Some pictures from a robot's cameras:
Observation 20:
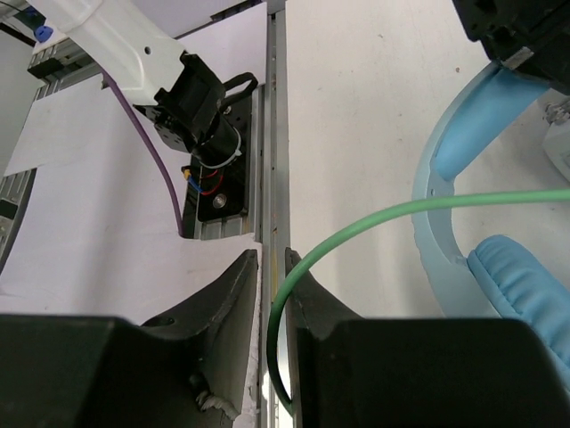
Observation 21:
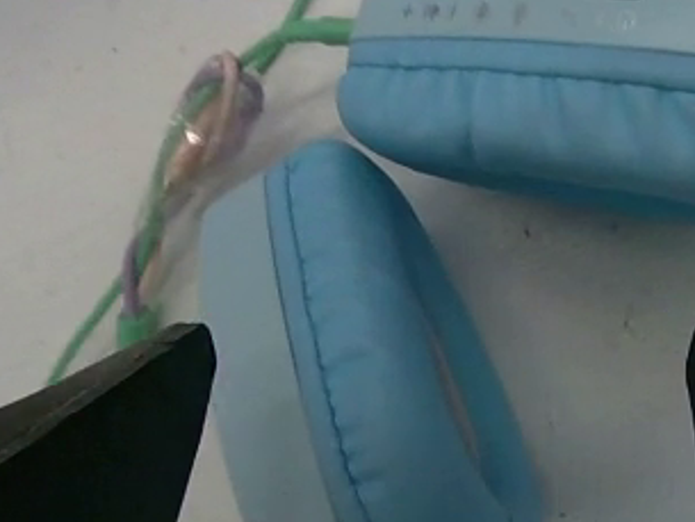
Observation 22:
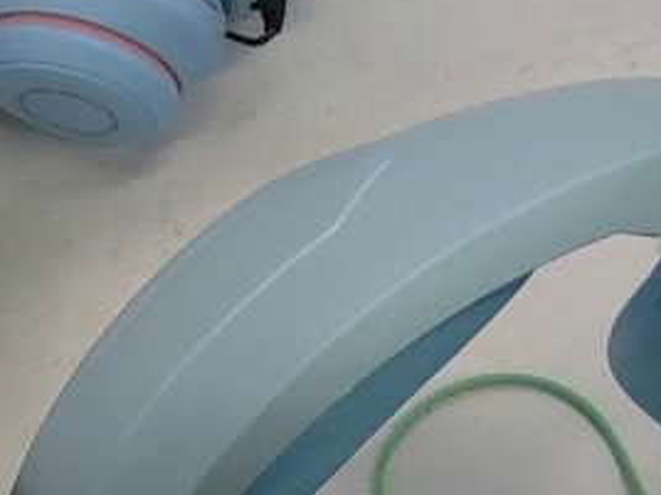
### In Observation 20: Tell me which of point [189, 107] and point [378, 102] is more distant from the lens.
point [378, 102]

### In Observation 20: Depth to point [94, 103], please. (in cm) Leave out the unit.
69.4

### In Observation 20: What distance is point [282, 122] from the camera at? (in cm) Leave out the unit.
47.7

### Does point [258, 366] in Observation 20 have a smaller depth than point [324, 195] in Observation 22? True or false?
false

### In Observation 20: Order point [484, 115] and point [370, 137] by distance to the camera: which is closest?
point [484, 115]

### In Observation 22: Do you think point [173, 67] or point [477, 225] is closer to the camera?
point [477, 225]

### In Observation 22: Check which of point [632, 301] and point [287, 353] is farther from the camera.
point [632, 301]

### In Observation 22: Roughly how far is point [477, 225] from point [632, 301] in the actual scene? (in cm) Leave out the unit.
7.6

